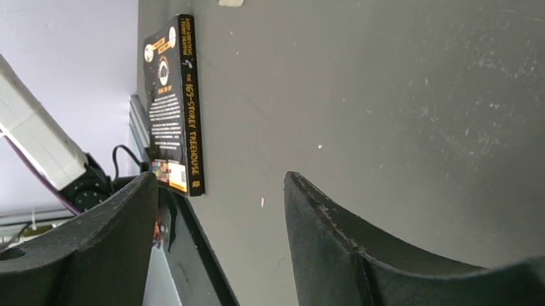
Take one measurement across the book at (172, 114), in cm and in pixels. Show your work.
Real span ~ 19.3 cm
Opposite edges: (167, 24), (177, 191)
Apparent span = sqrt((177 - 167)**2 + (191 - 24)**2) = 167 px
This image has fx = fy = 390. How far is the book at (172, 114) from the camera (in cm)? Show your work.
Depth = focal length * real span / apparent span = 390 * 19.3 / 167 = 45.1 cm
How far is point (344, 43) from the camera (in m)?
0.196
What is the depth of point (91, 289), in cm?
7.6
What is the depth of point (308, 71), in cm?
22.8
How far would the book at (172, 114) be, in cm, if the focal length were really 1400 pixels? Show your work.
Depth = focal length * real span / apparent span = 1400 * 19.3 / 167 = 161.8 cm
